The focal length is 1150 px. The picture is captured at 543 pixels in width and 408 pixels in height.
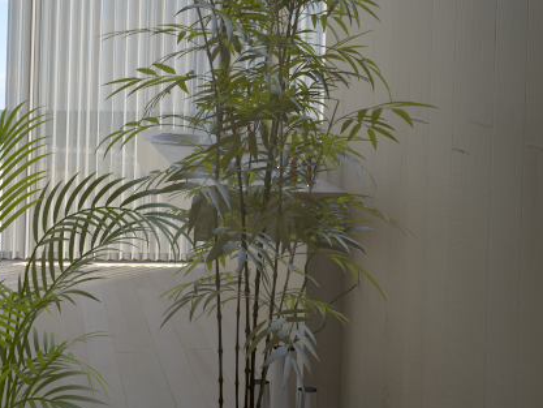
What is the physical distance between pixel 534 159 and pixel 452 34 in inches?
23.2

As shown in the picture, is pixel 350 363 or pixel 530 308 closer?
pixel 530 308

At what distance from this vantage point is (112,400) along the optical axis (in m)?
4.20

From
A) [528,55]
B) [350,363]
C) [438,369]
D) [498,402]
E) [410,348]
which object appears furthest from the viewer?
[350,363]

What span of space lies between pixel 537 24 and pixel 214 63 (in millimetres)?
4009

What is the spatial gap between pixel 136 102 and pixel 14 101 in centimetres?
67

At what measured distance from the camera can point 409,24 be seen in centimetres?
340

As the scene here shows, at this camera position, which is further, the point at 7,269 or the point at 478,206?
the point at 7,269

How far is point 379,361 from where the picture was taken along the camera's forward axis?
3.73m

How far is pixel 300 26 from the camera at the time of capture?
481 centimetres

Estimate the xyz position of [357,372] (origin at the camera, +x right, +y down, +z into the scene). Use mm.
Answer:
(276, 544, 3980)

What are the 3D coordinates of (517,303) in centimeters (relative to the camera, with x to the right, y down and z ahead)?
(54, 21, 270)

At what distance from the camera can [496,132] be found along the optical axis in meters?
2.79

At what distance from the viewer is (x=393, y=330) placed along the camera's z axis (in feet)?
11.8

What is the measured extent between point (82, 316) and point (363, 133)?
203cm

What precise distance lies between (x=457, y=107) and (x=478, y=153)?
0.60ft

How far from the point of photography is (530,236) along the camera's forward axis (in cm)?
262

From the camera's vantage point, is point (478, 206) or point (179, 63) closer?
point (478, 206)

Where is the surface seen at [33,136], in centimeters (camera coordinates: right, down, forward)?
(-132, -37, 634)

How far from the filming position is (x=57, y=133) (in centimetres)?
636

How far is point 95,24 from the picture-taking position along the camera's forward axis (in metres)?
6.30

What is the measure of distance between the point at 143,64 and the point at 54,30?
21.1 inches

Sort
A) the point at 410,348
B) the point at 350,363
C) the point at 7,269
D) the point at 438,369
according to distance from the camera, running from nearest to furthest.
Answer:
the point at 438,369 < the point at 410,348 < the point at 350,363 < the point at 7,269
